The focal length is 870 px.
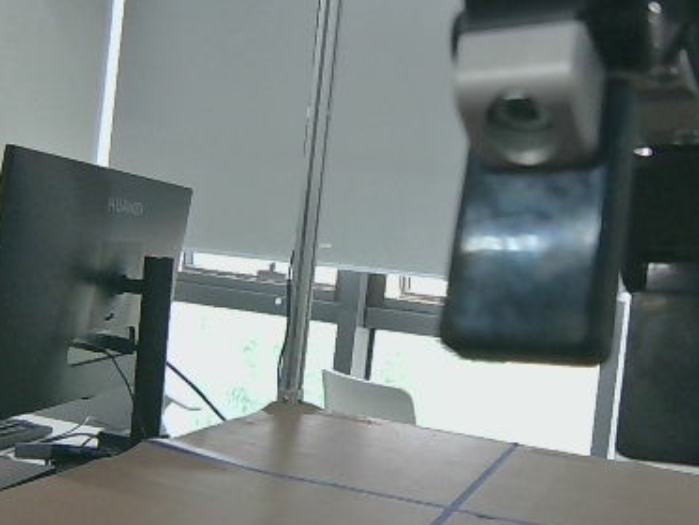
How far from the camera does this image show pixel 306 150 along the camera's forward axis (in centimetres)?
144.9

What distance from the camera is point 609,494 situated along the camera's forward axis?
1065 millimetres

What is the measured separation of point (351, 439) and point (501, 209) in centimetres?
112.1

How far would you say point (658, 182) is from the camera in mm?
253

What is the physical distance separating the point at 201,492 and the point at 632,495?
529mm

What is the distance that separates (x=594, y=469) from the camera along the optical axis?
1.188m

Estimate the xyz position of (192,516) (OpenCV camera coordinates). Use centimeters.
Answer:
(-15.1, 24.6, 86.0)

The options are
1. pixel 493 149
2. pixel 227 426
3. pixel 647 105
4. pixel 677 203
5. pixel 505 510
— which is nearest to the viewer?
pixel 493 149

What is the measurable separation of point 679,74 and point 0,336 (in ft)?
3.193

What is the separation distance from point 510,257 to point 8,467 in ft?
3.519

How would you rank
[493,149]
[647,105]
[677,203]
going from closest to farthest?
[493,149] → [647,105] → [677,203]

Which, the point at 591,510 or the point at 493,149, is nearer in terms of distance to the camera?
the point at 493,149

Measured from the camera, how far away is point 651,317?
0.265 meters

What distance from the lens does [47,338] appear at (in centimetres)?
112.6

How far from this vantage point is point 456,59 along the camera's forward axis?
13.9 cm

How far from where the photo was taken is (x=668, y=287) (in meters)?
0.264

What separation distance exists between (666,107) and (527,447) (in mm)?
1137

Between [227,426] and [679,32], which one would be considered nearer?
[679,32]

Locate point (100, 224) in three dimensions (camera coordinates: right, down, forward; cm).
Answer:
(-33.3, -5.2, 121.3)

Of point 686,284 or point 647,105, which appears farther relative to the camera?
point 686,284

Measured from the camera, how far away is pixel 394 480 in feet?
3.408

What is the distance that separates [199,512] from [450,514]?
26.4cm

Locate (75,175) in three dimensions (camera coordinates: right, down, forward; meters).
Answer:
(-0.343, -0.110, 1.141)
